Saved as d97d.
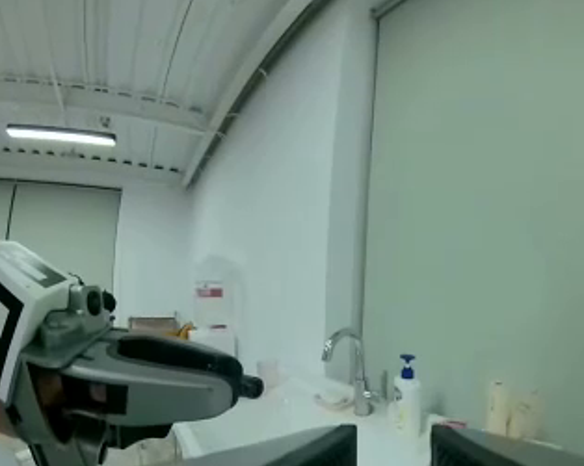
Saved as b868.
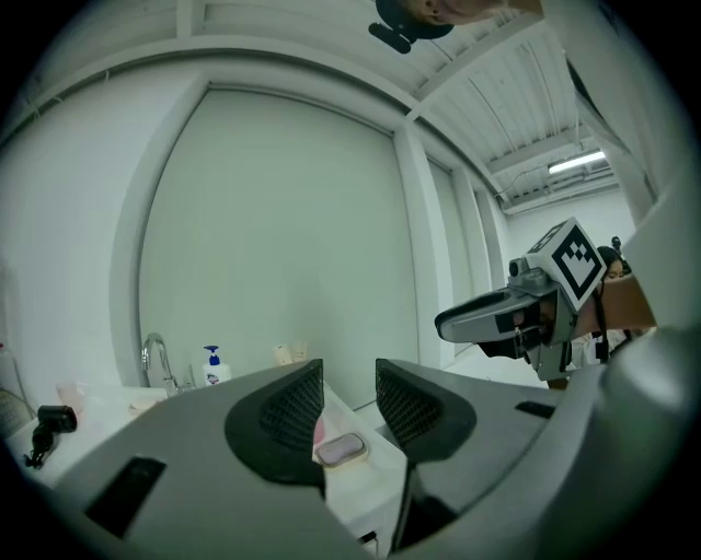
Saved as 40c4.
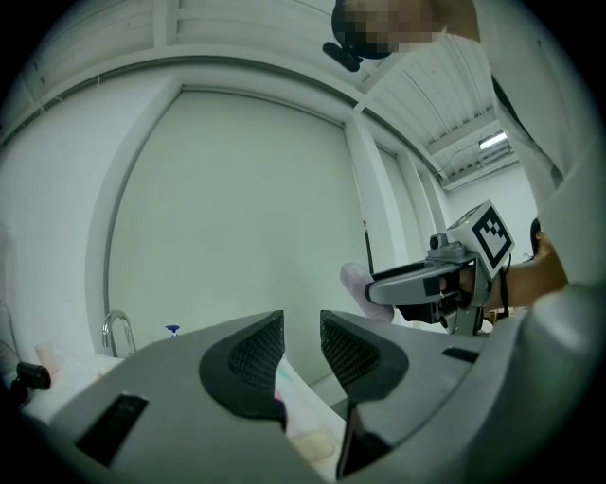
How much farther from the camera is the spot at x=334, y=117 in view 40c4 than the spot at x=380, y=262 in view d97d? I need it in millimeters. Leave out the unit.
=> 233
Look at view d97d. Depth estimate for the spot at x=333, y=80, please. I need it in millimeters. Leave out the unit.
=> 1228
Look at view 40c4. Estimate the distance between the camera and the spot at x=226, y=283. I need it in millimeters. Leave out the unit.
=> 586
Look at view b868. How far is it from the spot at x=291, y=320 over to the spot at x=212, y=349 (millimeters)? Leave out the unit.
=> 369
